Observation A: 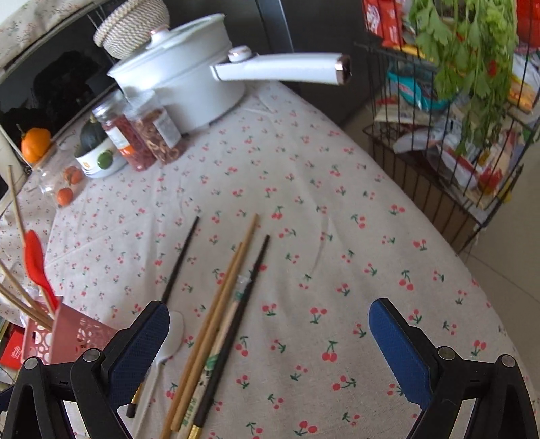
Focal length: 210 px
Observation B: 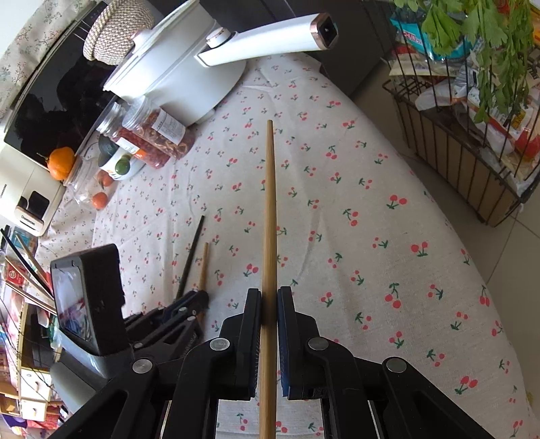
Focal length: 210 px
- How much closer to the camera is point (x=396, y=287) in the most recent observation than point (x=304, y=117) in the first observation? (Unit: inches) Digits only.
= 7.9
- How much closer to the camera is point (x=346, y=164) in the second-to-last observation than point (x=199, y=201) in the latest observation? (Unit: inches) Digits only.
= 1.7
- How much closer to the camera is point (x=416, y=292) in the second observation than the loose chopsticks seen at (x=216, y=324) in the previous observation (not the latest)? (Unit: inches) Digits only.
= 2.3
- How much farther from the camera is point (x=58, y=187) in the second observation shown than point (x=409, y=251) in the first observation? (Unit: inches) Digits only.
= 14.8
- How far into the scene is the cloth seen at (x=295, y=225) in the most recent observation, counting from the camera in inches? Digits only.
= 9.4
